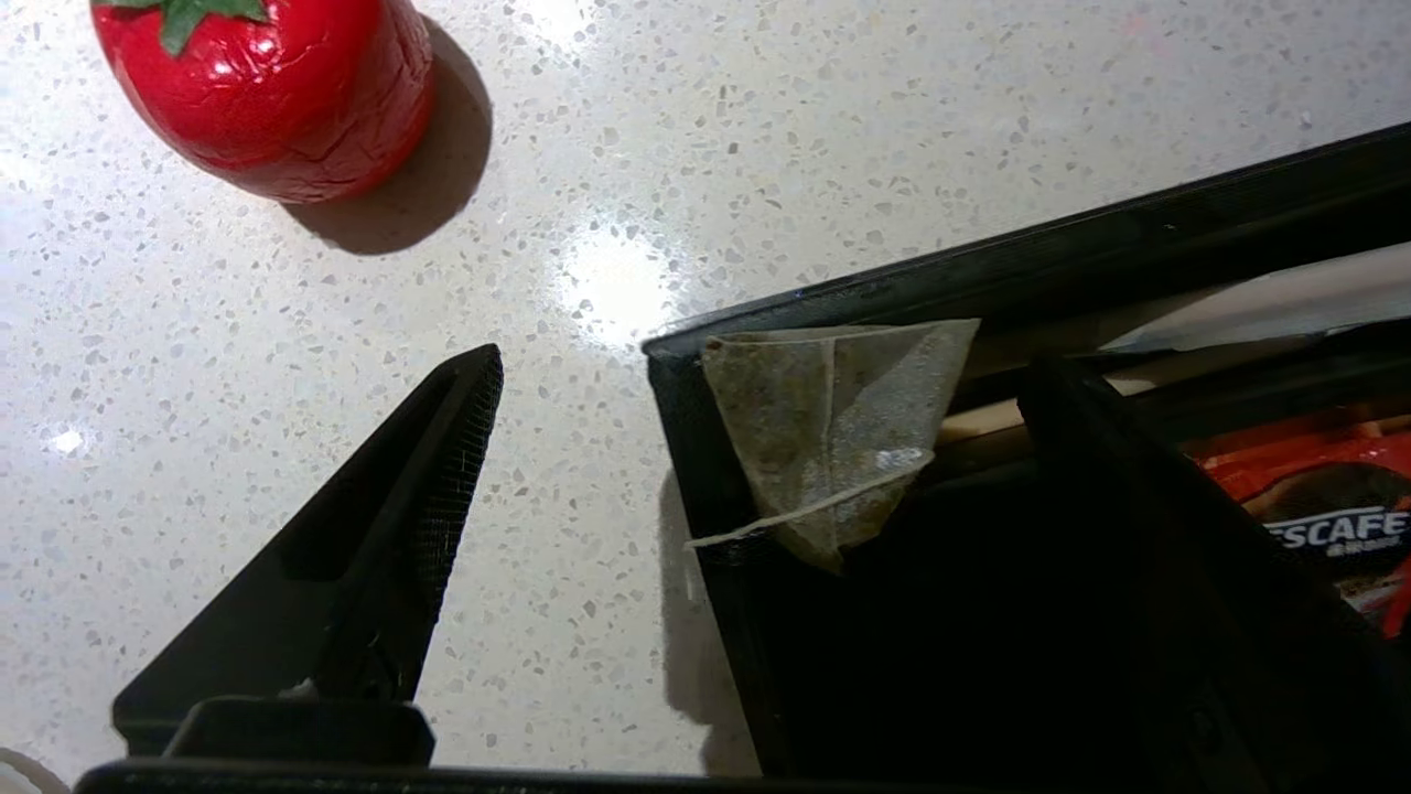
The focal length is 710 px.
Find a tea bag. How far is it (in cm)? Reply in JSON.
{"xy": [831, 436], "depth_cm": 11.3}
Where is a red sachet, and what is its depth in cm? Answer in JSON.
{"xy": [1322, 496], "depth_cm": 14.5}
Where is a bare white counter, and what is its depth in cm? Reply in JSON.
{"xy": [276, 364], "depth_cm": 22.5}
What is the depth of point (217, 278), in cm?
22.7
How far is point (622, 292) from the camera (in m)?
0.215
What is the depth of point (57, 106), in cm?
23.5
